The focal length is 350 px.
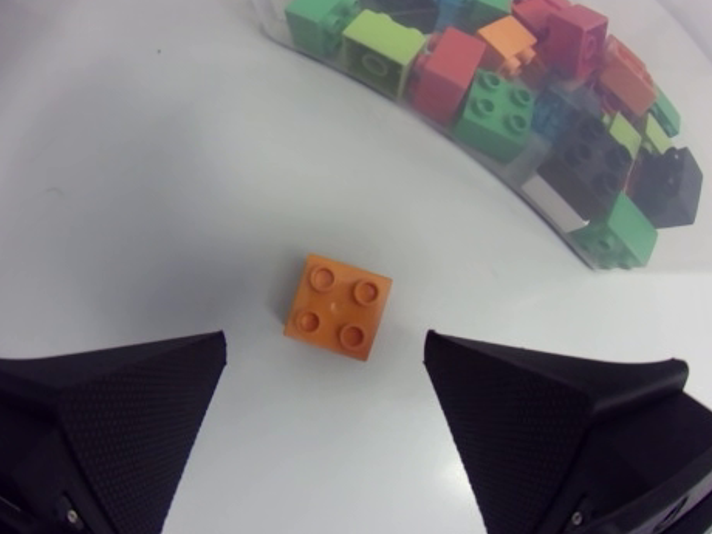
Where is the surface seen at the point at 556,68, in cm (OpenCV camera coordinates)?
(5.7, -5.4, 7.5)

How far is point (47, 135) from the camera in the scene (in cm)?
14.7

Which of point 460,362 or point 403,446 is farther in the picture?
point 403,446

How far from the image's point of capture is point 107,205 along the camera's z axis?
0.143m

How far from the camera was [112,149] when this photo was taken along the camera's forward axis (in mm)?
147

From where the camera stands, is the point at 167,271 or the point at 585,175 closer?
the point at 585,175

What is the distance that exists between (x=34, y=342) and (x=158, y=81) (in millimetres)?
165

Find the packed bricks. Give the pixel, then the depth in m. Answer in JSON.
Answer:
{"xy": [547, 82], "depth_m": 0.082}

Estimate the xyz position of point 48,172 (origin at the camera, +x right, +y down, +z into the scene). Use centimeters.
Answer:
(-18.1, -5.4, 14.4)

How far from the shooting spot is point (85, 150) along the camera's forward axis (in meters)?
0.146

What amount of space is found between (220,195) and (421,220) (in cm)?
8.9

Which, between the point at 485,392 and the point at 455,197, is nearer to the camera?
the point at 485,392

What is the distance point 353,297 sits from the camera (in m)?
0.124

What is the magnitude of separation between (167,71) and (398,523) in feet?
0.857

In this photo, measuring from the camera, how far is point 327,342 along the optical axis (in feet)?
0.401

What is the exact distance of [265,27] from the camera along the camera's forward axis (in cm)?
15.1

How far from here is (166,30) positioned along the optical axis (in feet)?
0.521

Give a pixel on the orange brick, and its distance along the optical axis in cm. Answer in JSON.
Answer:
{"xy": [336, 305], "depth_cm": 12.4}

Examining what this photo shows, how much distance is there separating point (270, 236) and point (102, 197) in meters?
0.095
